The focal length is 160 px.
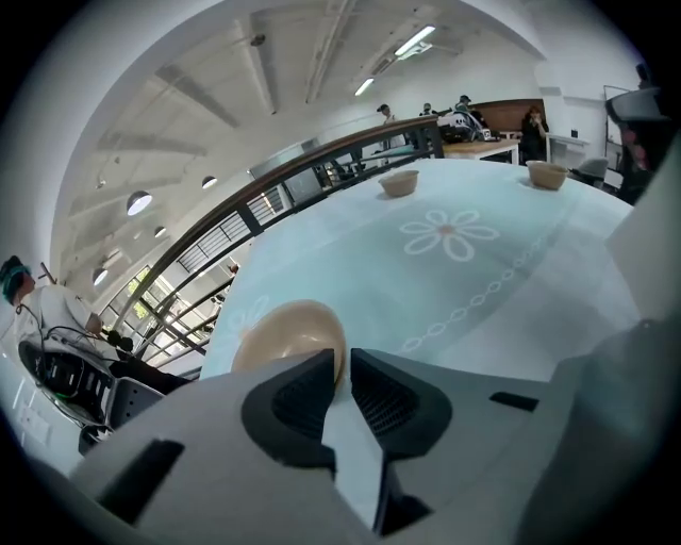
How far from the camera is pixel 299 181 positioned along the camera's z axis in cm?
562.2

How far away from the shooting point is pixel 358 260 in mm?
260

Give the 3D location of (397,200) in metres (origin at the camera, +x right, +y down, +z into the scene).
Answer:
(0.149, -0.188, 0.389)

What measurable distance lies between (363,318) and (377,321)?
1.7cm

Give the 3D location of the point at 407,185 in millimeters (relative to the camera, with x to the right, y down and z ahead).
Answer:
(173, -226, 374)

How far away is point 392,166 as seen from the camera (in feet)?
2.777

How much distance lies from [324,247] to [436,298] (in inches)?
9.68

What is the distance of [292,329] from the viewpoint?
6.14 inches

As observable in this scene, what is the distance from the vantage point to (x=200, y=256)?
18.013 feet

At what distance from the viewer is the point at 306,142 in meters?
4.818

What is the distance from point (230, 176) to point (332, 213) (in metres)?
6.210

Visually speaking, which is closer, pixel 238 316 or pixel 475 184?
pixel 238 316

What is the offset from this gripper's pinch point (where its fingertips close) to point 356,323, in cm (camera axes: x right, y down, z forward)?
(1.0, 0.3, 6.3)

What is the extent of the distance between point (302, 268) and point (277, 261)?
0.117 meters

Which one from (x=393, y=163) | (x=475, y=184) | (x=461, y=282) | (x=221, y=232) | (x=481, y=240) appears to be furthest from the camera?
(x=221, y=232)

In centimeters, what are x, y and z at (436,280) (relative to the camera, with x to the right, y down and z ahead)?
(11.2, 1.0, 17.1)

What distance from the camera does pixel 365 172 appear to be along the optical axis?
0.834 metres

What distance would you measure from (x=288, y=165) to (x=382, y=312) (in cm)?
84.5

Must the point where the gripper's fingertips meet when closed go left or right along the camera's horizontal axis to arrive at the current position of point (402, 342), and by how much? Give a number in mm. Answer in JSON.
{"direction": "right", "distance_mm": 50}

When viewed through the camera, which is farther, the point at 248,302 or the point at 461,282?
the point at 248,302

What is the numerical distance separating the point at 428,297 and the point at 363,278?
0.297 ft

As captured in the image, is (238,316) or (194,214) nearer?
(238,316)

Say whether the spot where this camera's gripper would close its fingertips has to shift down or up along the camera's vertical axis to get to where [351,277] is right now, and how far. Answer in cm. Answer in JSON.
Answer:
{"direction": "up", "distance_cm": 4.6}

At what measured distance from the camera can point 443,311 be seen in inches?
5.57

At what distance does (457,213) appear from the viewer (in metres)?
0.252

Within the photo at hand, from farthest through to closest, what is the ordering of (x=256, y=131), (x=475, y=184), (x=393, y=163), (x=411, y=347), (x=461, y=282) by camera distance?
1. (x=256, y=131)
2. (x=393, y=163)
3. (x=475, y=184)
4. (x=461, y=282)
5. (x=411, y=347)

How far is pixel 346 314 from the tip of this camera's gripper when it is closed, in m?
0.077
